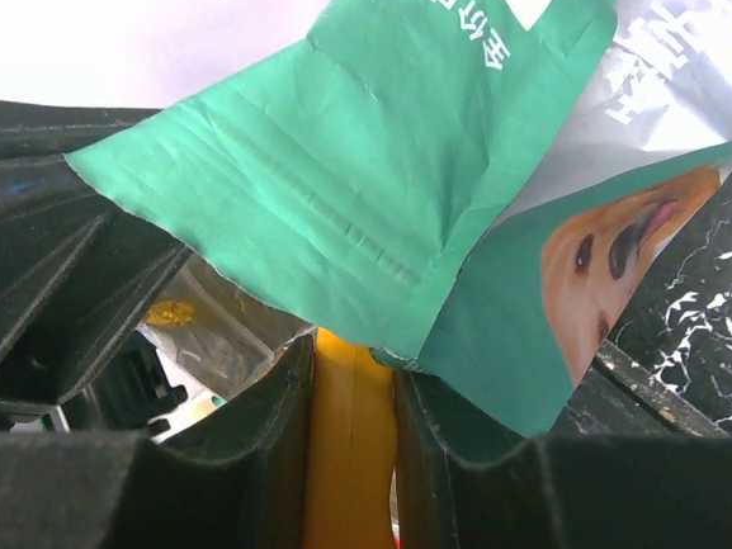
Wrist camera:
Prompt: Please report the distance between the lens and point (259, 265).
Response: about 95 millimetres

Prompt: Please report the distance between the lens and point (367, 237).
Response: about 96 millimetres

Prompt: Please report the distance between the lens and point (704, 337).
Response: about 380 millimetres

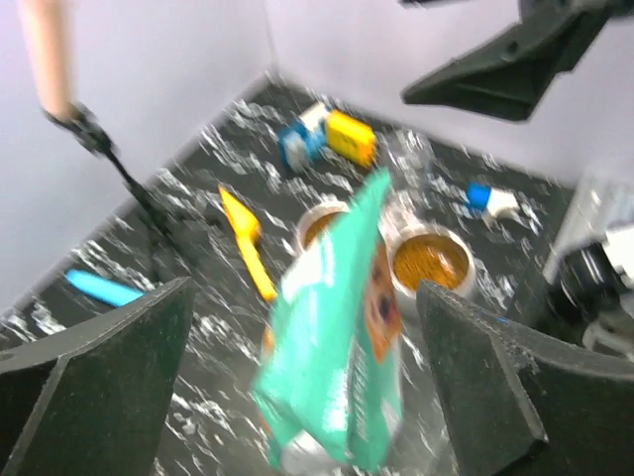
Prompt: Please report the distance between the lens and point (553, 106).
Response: about 665 millimetres

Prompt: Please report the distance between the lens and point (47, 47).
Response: about 391 millimetres

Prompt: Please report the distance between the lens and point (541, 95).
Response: about 218 millimetres

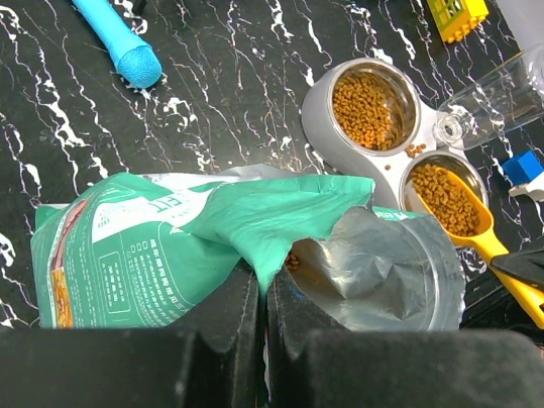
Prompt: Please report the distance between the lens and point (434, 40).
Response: about 627 millimetres

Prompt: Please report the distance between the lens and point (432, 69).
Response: about 616 millimetres

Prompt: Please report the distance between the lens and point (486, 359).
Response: about 32 millimetres

